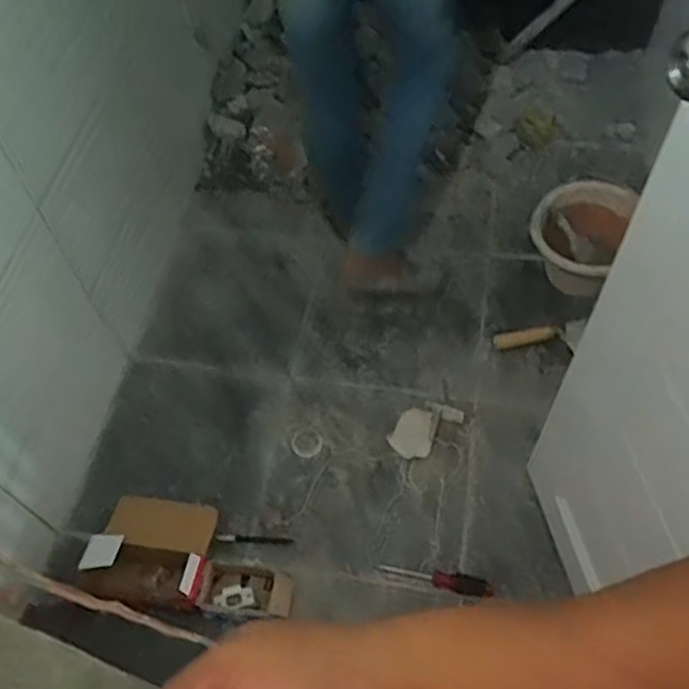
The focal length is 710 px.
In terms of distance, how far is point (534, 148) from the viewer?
69.43 inches

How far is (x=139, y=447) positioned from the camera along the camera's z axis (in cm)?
136.3

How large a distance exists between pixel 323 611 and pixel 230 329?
0.66 metres

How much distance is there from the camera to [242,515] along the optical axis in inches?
52.57

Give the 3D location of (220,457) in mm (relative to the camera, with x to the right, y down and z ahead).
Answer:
(-246, 224, 1399)

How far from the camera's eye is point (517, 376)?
151.1 cm

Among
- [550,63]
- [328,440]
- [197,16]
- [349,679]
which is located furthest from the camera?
[550,63]

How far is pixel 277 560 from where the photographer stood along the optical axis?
1.29 m

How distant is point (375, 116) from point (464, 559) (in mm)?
1034

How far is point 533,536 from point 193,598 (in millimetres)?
621

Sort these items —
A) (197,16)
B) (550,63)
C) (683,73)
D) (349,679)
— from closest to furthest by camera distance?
(349,679) < (683,73) < (197,16) < (550,63)

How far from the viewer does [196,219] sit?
172.8cm

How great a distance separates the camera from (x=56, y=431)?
4.391 feet

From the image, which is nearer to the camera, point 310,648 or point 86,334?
point 310,648

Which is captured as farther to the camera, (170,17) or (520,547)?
(170,17)

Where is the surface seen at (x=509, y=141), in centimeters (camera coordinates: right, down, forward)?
(43.4, -53.2, 185.8)

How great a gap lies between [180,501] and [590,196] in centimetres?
109.9

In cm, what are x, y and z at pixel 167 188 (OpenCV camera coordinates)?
(-42.3, -37.2, 168.6)

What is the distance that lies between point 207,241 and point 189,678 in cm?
148.9

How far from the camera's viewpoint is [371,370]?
59.34 inches

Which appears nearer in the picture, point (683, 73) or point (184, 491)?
point (683, 73)

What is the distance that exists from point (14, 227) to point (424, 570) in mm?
921

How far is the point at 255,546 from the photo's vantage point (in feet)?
4.29
